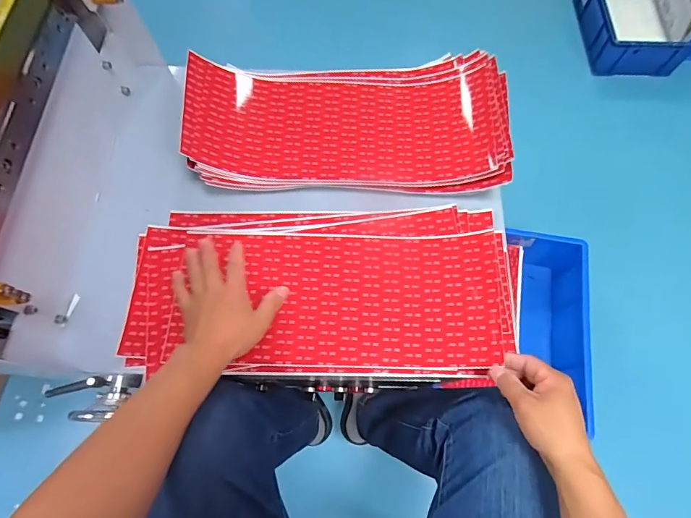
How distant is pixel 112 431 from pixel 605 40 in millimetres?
1691

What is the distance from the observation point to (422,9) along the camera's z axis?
166.1 cm

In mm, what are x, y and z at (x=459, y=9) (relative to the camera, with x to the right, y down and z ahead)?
(475, -1037, 1641)

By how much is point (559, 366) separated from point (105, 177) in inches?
42.24

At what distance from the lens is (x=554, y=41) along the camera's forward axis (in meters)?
1.507

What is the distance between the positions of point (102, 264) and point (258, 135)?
12.06 inches

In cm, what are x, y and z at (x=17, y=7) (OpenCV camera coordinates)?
(-34.0, -26.2, 44.6)

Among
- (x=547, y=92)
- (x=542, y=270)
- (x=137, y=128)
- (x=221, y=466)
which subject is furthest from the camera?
(x=547, y=92)

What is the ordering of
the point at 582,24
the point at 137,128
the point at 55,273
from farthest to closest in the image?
the point at 582,24 > the point at 137,128 > the point at 55,273

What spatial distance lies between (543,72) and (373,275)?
1486 mm

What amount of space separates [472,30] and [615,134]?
72.9 cm

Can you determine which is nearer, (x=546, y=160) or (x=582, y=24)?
(x=582, y=24)

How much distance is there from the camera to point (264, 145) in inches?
23.33

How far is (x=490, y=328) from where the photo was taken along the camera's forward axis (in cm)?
48.6

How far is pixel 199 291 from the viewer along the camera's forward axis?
1.689 feet

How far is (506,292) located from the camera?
544 millimetres

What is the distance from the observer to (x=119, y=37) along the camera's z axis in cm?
65.7

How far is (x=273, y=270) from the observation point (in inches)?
21.86

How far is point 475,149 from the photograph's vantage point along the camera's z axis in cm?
55.7

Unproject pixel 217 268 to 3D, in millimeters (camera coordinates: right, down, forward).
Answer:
(-164, 13, 536)

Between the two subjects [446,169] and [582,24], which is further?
[582,24]

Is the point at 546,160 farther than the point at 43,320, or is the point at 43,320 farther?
the point at 546,160

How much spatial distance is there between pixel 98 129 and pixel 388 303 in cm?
49.4
